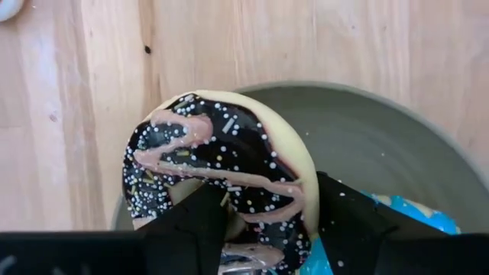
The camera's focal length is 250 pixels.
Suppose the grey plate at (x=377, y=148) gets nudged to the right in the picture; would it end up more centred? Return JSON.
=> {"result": "no"}
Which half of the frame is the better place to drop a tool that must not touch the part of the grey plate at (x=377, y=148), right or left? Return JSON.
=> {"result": "left"}
